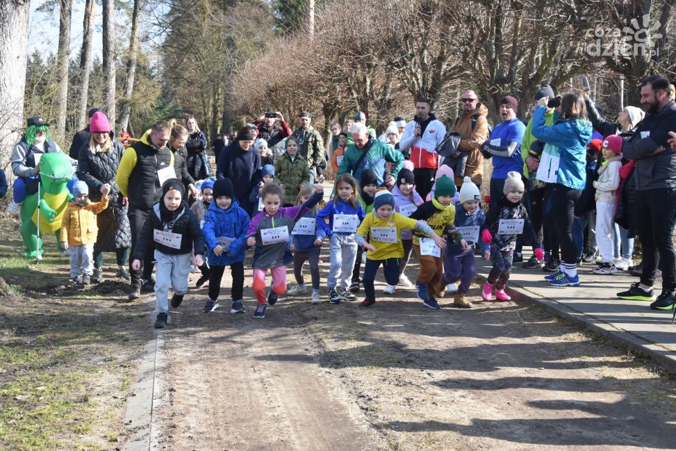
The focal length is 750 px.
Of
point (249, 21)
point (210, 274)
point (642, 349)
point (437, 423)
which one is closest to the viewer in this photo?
point (437, 423)

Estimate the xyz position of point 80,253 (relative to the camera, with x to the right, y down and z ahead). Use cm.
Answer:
(-341, 38, 1002)

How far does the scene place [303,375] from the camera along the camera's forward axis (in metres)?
6.20

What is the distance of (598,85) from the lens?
95.7ft

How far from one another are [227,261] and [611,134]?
557cm

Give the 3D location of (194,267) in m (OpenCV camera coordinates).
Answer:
(-2.14, 0.63, 11.27)

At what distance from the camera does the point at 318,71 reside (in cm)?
3089

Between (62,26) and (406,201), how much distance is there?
19066mm

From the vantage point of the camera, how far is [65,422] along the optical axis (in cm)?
522

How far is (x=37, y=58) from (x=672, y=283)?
57.9ft

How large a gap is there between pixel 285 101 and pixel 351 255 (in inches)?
1065

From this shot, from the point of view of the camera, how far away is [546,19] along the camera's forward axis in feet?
47.1

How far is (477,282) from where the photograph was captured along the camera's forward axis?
32.9 ft

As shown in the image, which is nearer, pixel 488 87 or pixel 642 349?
pixel 642 349

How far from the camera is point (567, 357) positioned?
264 inches

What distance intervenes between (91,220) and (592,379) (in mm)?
6625

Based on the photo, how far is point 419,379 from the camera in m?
6.01

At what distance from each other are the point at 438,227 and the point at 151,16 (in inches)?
1330

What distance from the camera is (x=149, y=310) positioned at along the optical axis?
8789mm

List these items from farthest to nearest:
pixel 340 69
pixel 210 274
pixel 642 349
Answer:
pixel 340 69, pixel 210 274, pixel 642 349

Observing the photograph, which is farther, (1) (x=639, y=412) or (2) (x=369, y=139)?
(2) (x=369, y=139)

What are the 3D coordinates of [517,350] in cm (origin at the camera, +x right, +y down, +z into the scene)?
(165, 115, 694)

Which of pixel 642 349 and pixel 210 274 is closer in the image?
pixel 642 349
